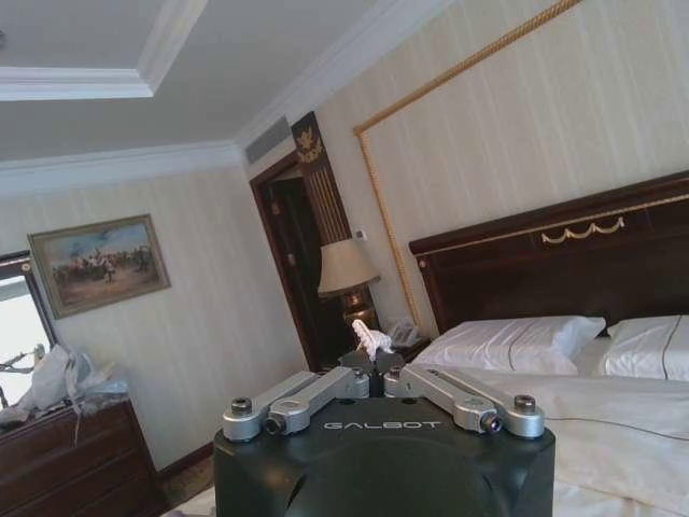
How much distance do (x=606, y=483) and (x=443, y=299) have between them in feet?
5.254

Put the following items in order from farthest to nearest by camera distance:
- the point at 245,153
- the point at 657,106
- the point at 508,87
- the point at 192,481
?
the point at 245,153, the point at 192,481, the point at 508,87, the point at 657,106

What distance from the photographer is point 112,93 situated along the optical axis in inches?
93.24

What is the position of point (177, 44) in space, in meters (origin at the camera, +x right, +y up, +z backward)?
(-0.853, 1.108, -2.111)

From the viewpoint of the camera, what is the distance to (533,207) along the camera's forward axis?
2026mm

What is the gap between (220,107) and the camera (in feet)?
9.979

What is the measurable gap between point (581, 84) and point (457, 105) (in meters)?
0.603

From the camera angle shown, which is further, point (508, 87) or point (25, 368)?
point (25, 368)

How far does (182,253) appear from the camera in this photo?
136.31 inches

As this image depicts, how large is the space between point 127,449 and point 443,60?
9.552 feet

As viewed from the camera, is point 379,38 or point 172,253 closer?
point 379,38

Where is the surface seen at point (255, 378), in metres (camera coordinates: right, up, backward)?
(-0.795, -0.989, -3.694)

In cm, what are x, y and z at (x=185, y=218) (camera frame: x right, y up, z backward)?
(-134.1, 39.1, -352.1)

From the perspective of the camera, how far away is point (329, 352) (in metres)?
3.918

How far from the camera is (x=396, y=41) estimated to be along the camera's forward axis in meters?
2.339

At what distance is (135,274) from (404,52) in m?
2.460

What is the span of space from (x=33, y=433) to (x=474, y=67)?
120.08 inches

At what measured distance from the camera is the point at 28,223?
284.8 centimetres

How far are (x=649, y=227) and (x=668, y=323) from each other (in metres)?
0.381

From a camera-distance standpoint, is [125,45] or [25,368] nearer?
[125,45]

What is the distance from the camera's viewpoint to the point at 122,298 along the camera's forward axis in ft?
10.275

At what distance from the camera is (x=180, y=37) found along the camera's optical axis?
2.061m

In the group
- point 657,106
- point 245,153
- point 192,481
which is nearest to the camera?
point 657,106
